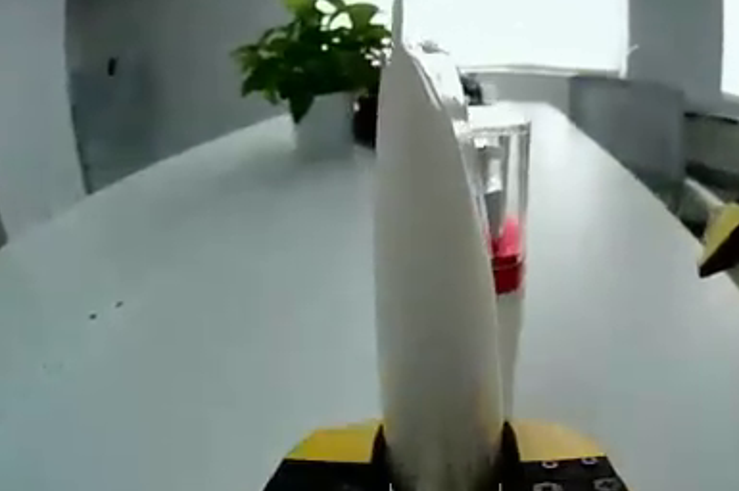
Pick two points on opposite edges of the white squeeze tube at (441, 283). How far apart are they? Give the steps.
Actual size ≈ 2.3 cm
Edge pixels: (378, 287), (493, 281)
Size in pixels = √((493 - 378)² + (287 - 281)²) = 115 px
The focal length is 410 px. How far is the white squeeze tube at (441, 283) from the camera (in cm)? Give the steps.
Depth = focal length · actual size / size in pixels = 410 · 2.3 / 115 = 8.2 cm
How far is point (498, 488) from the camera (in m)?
0.10
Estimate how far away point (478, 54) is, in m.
1.99
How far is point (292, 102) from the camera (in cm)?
70.8
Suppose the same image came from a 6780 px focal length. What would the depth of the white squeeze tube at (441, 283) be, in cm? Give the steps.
Depth = focal length · actual size / size in pixels = 6780 · 2.3 / 115 = 135.6 cm
